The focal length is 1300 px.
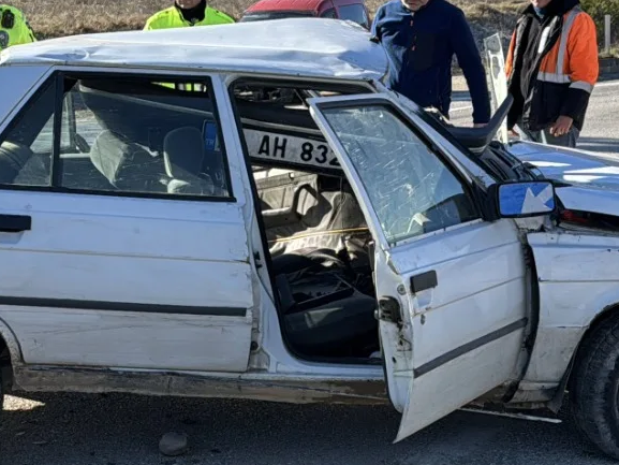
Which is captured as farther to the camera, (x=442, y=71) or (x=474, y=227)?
(x=442, y=71)

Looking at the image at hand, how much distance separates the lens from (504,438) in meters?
5.51

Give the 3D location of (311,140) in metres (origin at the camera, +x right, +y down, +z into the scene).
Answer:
(0.01, -0.43, 6.04)

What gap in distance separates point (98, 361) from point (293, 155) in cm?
161

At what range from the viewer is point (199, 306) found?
15.9 feet

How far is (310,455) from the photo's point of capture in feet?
17.3

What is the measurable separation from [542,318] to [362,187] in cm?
90

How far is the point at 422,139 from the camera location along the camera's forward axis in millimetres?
5160

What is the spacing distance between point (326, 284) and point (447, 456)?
2.95 feet

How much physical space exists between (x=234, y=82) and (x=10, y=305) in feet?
4.00

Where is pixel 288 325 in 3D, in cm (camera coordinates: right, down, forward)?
(-8, 36, 500)

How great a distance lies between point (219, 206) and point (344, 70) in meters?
0.73

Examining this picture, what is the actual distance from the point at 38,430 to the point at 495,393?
6.45 ft

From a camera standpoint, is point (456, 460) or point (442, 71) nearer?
point (456, 460)

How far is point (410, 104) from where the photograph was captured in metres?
5.25

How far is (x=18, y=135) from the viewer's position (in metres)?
4.95

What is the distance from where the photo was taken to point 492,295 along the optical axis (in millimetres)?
4964

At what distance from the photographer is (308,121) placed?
6029mm

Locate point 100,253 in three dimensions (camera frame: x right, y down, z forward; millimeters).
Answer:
(-786, 81, 4832)

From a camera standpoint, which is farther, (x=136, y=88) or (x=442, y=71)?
(x=442, y=71)

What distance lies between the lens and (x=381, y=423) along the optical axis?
5673 mm
